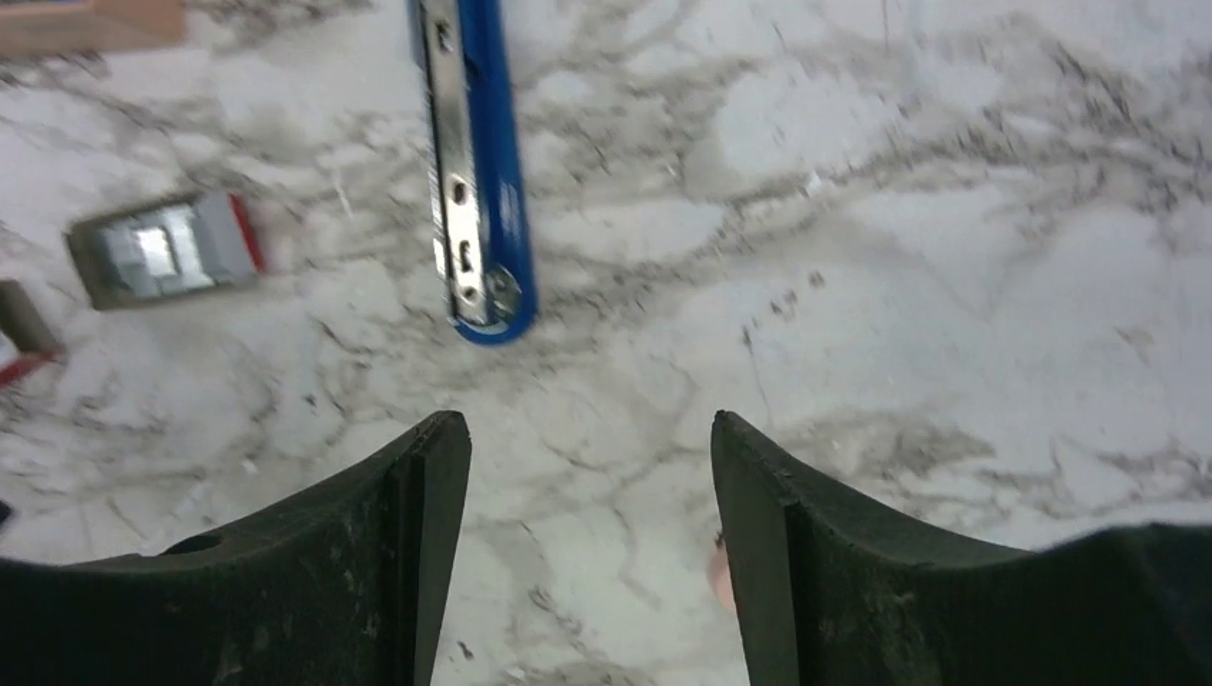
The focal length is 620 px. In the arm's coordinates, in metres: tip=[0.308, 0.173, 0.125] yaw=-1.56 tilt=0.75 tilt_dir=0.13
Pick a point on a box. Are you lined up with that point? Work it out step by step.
Box: at (27, 339)
Going straight down, the gripper lands at: (629, 357)
Gap right in the image ≈ -0.269 m
Gap up in the image ≈ 0.010 m
Image right, in the arm's axes = (cos(yaw), sin(yaw)) = (cos(-1.56), sin(-1.56)) = (0.011, -1.000)
Image up, in the arm's axes = (-sin(yaw), cos(yaw)) = (1.000, 0.011)
Move = gap right × image right + gap up × image up = -0.269 × (0.011, -1.000) + 0.010 × (1.000, 0.011) = (0.007, 0.269) m
Target = tip + move = (0.308, 0.173) + (0.007, 0.269) = (0.315, 0.442) m
Distance to move = √(0.007² + 0.269²) = 0.269 m
Lined up (within 0.02 m)? 0.269 ≥ 0.02, so no
